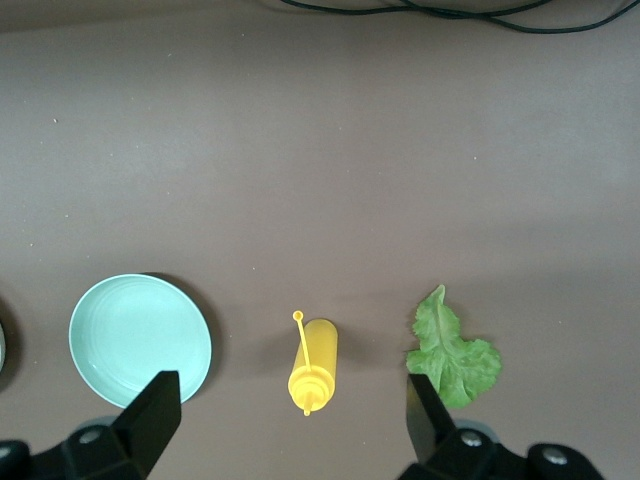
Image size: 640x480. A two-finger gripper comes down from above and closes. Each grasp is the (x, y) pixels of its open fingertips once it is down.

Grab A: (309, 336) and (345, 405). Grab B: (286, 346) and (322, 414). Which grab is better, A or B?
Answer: B

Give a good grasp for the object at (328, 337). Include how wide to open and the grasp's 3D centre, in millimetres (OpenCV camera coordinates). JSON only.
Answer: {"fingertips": [[286, 396], [339, 360]], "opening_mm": 71, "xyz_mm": [-10, 144, 406]}

